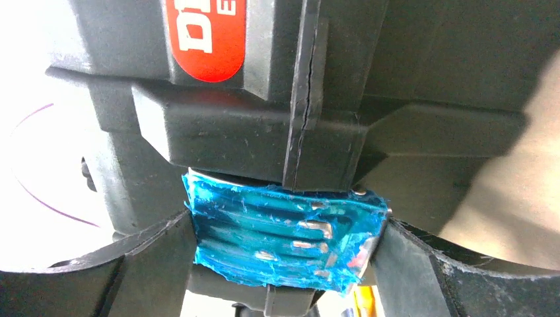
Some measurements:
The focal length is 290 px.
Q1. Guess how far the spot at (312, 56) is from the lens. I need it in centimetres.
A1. roughly 8.5 cm

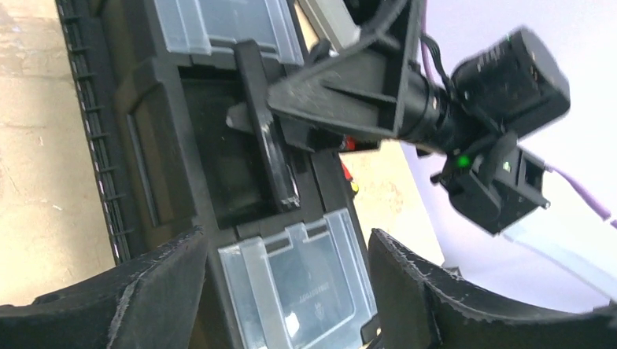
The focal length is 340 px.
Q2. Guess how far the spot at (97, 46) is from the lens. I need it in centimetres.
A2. roughly 30.1 cm

